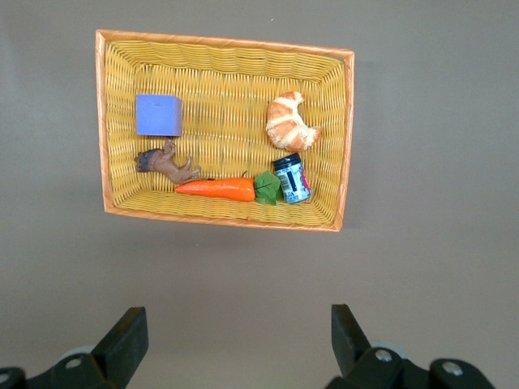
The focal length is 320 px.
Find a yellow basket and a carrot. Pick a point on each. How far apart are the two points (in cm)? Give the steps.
Yellow basket: at (225, 80), depth: about 53.7 cm
Carrot: at (238, 190), depth: about 53.4 cm
Difference across the image: about 18.9 cm
Depth difference = 53.7 - 53.4 = 0.3 cm
Total distance = sqrt(difference across the image^2 + depth difference^2) = sqrt(18.9^2 + 0.3^2) = 18.9 cm
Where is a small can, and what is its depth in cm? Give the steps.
Position in the image: (289, 169)
Opposite edges: (285, 157), (299, 201)
Size in the image = sqrt((299 - 285)^2 + (201 - 157)^2) = 46 px
Actual size: about 7.7 cm
Depth = focal length * actual size / size in the image = 320 * 7.7 / 46 = 53.6 cm
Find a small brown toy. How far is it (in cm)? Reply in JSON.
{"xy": [156, 160], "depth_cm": 53.2}
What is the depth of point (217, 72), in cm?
53.4
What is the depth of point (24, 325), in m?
0.608
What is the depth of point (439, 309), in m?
0.605
